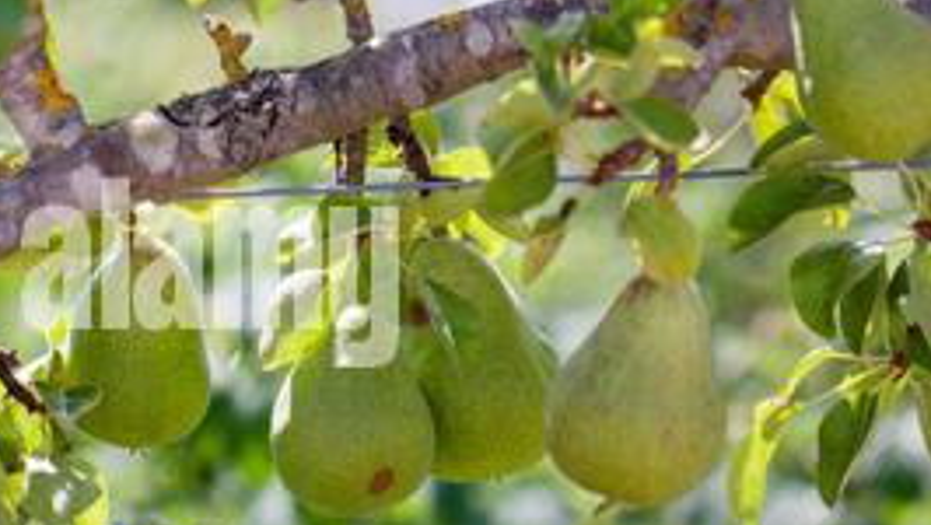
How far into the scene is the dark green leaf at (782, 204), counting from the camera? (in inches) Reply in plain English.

Along the camera's viewing axis, the dark green leaf at (782, 204) is 61.2 inches out.

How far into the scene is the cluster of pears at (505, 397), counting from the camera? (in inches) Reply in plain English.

Along the camera's viewing axis, the cluster of pears at (505, 397) is 60.4 inches out.

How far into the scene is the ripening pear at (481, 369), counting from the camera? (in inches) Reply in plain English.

Along the camera's viewing axis, the ripening pear at (481, 369) is 60.7 inches out.

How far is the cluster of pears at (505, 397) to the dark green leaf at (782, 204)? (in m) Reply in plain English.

The direct distance between the cluster of pears at (505, 397) and the dark green leaf at (782, 204) works out to 0.137 meters.

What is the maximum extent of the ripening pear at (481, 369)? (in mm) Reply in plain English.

The maximum extent of the ripening pear at (481, 369) is roughly 94 millimeters.

